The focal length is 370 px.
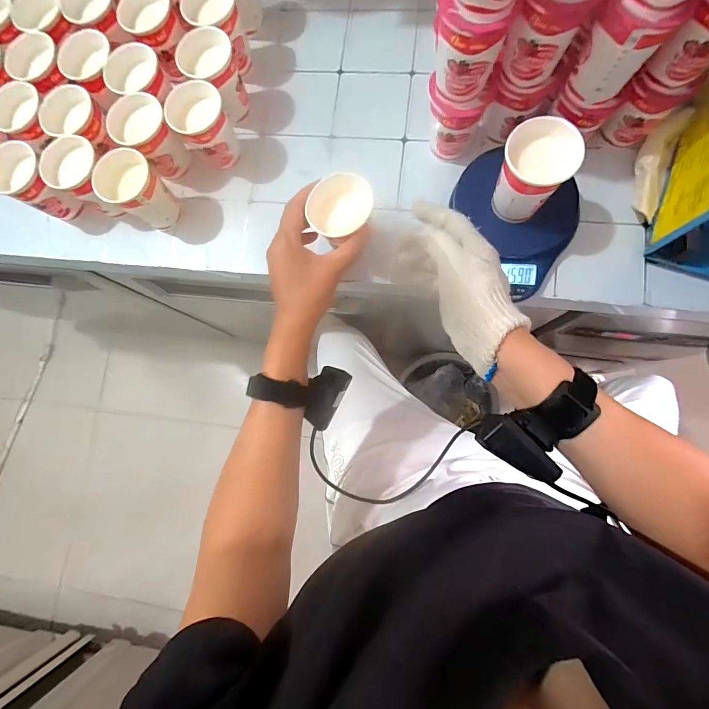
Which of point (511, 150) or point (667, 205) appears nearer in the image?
point (511, 150)

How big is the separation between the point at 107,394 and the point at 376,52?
1402 millimetres

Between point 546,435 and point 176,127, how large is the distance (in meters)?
0.533

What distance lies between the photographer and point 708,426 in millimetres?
1091

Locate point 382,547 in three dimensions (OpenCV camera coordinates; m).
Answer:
(0.020, 0.136, 0.258)

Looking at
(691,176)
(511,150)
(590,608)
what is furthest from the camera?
(691,176)

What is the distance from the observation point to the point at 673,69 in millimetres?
345

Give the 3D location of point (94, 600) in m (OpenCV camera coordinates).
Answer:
(-0.955, 0.904, 1.347)

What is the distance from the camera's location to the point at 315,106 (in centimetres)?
50.6

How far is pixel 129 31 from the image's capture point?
1.529 feet

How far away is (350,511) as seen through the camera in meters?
0.506

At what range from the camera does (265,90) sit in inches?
19.71

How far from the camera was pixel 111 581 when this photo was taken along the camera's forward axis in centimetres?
139.0

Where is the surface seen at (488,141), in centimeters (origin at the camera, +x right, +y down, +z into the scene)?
(16.2, -25.8, 44.3)

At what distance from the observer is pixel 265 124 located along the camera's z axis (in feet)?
1.716

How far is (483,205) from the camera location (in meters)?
0.446

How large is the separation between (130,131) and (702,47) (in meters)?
0.593

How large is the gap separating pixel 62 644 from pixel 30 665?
79 millimetres

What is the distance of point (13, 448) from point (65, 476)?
0.206m

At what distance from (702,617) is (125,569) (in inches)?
70.25

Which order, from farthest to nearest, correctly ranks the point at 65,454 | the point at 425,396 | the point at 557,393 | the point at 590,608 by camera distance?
the point at 65,454, the point at 425,396, the point at 557,393, the point at 590,608

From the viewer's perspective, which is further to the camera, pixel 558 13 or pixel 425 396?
pixel 425 396

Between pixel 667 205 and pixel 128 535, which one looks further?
pixel 128 535
